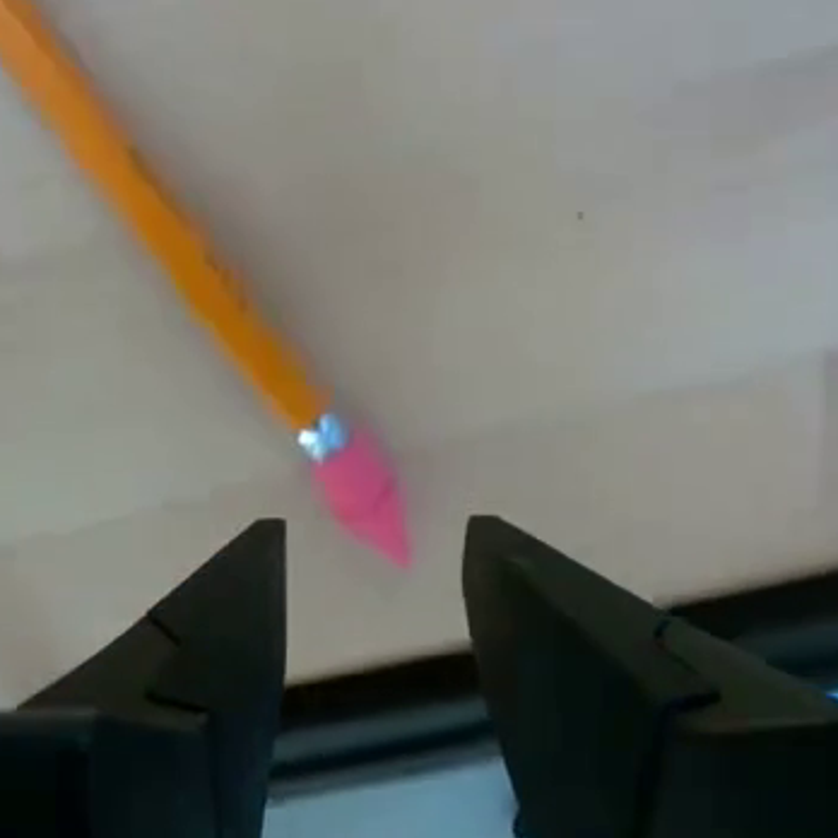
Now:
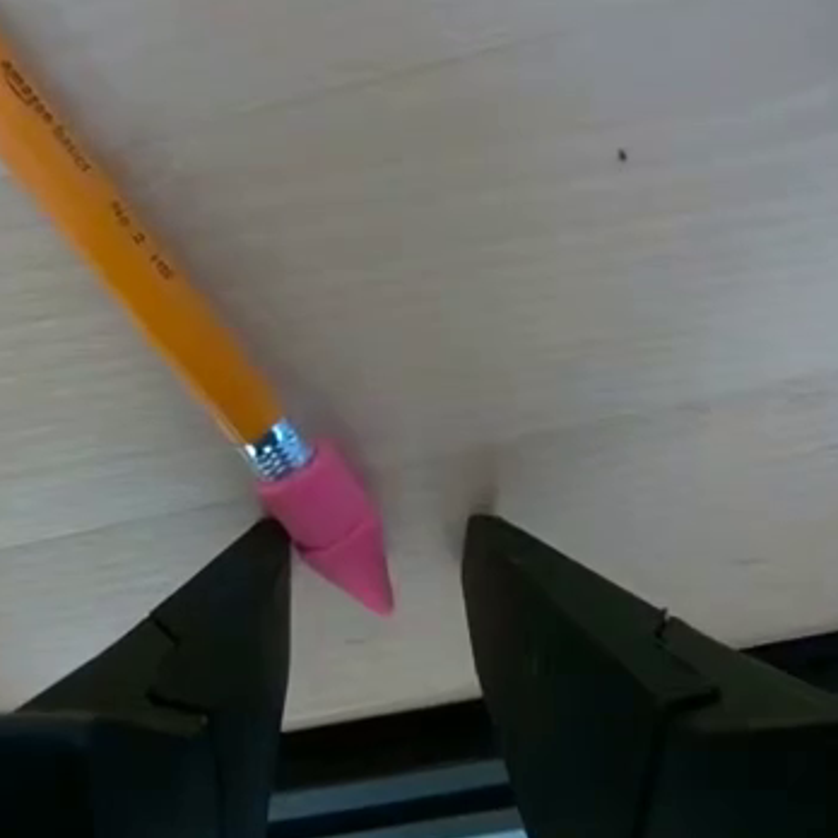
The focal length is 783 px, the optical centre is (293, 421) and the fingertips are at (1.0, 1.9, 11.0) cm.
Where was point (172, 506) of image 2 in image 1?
[241, 482]
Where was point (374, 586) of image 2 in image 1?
[394, 544]
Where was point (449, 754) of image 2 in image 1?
[441, 698]
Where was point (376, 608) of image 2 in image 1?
[396, 561]
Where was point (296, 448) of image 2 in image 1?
[337, 434]
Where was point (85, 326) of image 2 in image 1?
[179, 347]
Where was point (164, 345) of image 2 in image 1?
[242, 359]
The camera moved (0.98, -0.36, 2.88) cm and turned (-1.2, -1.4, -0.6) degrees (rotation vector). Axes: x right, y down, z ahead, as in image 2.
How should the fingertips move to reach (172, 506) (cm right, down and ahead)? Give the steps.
In image 1: (241, 482)
Lens distortion: small
With the camera's turn undone = (241, 482) rotated by (1.2, 1.4, 0.6) degrees = (260, 465)
Shift in x = 260 - 172 = 88 px
Pixels from centre = 260 - 293 = -33 px
Depth = (focal length × move right - pixels from centre × move ahead) / shift = (783 × 0.98 - (-33) × 2.88) / 88 = (767.34 - (-95.04)) / 88 = 862.38 / 88 = 9.8 cm
Right of the camera = (x - centre x) × depth / focal length = (172 - 293) × 9.8 / 783 = -1.5 cm
Down from the camera = (y - centre y) × depth / focal length = (506 - 421) × 9.8 / 783 = 1.1 cm
From the fingertips = (right, down, depth) - fingertips = (-1.5, 1.1, 9.8) - (1.0, 1.9, 11.0) = (-2.5, -0.8, -1.2) cm
Would closing now pinch that exact spot? maybe
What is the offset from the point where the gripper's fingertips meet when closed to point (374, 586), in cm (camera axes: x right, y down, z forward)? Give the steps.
In image 1: (394, 544)
Lens distortion: small
With the camera's turn undone = (394, 544) rotated by (1.2, 1.4, 0.6) degrees = (412, 529)
Shift in y = 529 - 586 = -57 px
Pixels from centre = 529 - 421 = 108 px
Depth = (focal length × move down - pixels from centre × move ahead) / shift = (783 × (-0.36) - 108 × 2.88) / (-57) = (-281.88 - 311.04) / (-57) = -592.92 / (-57) = 10.4 cm
Right of the camera = (x - centre x) × depth / focal length = (374 - 293) × 10.4 / 783 = 1.1 cm
Down from the camera = (y - centre y) × depth / focal length = (586 - 421) × 10.4 / 783 = 2.2 cm
From the fingertips = (right, down, depth) - fingertips = (1.1, 2.2, 10.4) - (1.0, 1.9, 11.0) = (0.1, 0.3, -0.6) cm
Would closing now pinch that exact spot? yes
